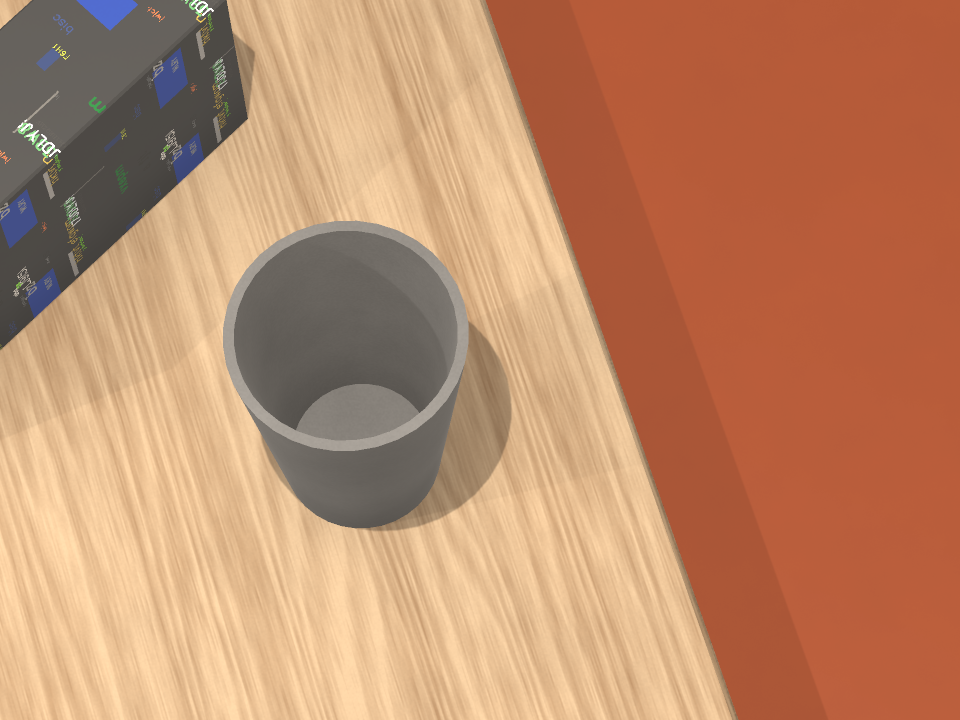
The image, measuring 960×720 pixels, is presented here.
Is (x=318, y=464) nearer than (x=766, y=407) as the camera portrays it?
Yes

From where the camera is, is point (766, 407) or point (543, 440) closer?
point (543, 440)

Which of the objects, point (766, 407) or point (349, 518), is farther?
point (766, 407)

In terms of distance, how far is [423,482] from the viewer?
1.080m

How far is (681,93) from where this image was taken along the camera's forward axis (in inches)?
84.87

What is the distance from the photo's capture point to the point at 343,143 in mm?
1144

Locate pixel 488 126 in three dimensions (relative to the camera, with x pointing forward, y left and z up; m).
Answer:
(1.145, -0.003, 0.071)

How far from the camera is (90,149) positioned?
1067 millimetres

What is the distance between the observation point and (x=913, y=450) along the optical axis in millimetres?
2080

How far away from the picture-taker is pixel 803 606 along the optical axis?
205.0cm

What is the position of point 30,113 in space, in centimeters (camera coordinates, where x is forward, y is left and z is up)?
(105.5, 12.6, 6.9)

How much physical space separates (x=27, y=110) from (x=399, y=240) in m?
0.116

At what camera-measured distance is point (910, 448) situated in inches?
81.89

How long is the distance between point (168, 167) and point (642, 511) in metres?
0.175

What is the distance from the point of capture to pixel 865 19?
217.0 cm

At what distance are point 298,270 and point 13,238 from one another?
0.290 feet

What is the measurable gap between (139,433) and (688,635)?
0.173 metres
